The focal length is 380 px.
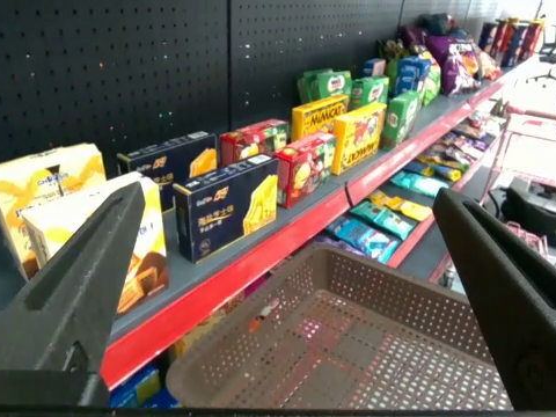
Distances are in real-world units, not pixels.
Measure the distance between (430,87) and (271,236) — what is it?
0.860 m

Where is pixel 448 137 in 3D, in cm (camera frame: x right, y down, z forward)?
(84.9, -35.5, 191.6)

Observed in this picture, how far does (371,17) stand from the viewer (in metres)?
1.083

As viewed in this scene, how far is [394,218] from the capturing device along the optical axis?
1293mm

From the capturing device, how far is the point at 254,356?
523mm

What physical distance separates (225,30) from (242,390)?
0.610 metres

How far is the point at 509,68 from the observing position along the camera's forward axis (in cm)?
175.7

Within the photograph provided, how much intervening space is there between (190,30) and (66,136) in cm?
27.6

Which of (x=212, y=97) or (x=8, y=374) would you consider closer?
(x=8, y=374)

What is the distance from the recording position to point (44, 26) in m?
0.478

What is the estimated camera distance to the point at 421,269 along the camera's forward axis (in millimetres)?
1635

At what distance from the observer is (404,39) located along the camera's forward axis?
1.245 meters

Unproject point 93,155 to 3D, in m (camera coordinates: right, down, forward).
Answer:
(-0.215, -0.061, 0.431)

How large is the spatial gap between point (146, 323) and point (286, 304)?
235 mm

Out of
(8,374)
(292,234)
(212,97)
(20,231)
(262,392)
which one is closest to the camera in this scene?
(8,374)

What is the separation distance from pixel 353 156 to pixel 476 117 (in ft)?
5.903

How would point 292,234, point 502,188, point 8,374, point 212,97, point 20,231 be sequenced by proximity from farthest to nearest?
point 502,188 > point 212,97 > point 292,234 > point 20,231 > point 8,374

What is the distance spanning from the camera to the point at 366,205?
1346 millimetres

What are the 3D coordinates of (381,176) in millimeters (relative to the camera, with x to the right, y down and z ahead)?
(215, -66, 799)

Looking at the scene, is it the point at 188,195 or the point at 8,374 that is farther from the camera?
the point at 188,195

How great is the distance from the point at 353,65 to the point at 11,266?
96.6 cm

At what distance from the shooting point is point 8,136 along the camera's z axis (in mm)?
486

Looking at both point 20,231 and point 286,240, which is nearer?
point 20,231
